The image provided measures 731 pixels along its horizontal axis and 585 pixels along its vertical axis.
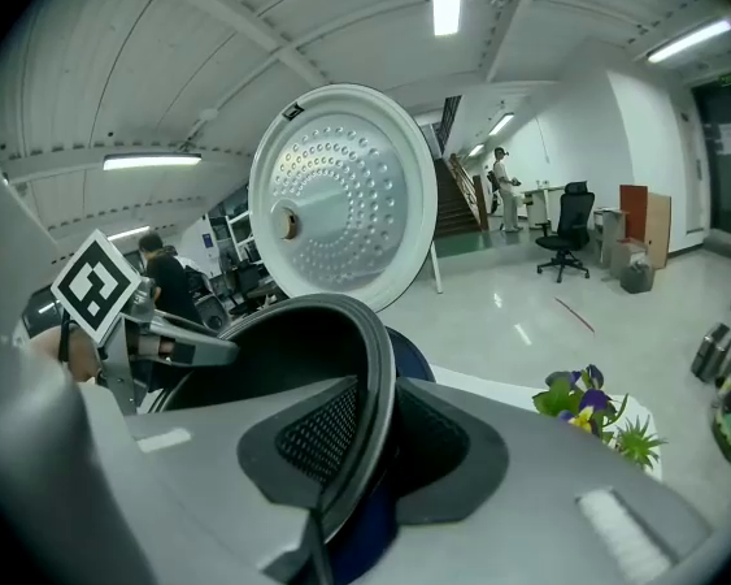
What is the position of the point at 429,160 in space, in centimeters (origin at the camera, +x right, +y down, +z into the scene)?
(4.9, -10.4, 13.1)

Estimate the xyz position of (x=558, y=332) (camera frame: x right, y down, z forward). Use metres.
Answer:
(1.524, 0.337, 1.136)

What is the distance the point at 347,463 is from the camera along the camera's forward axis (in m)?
0.079

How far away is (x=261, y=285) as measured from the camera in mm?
3289

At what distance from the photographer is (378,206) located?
17.8cm

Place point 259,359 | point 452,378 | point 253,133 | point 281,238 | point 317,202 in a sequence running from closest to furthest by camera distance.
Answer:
1. point 259,359
2. point 317,202
3. point 281,238
4. point 452,378
5. point 253,133

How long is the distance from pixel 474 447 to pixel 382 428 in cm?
5.2

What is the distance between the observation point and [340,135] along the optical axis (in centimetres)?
16.6

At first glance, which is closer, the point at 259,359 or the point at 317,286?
the point at 259,359

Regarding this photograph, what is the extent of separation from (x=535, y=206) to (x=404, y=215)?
433.0 cm

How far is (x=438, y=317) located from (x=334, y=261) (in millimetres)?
1937

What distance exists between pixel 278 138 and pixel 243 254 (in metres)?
3.991

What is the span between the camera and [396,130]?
135 mm

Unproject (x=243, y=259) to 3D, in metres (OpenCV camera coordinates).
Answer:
(-2.335, -0.610, 3.413)

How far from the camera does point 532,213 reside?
282.8 cm

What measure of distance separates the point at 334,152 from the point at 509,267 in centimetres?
302.8

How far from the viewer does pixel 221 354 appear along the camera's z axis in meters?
0.159

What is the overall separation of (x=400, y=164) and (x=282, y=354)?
19.6 cm

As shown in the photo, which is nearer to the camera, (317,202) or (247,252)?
(317,202)

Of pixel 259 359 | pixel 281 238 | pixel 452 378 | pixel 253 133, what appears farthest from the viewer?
pixel 253 133

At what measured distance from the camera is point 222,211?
13.136 feet

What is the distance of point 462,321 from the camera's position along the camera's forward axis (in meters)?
1.761

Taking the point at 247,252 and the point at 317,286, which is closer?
the point at 317,286
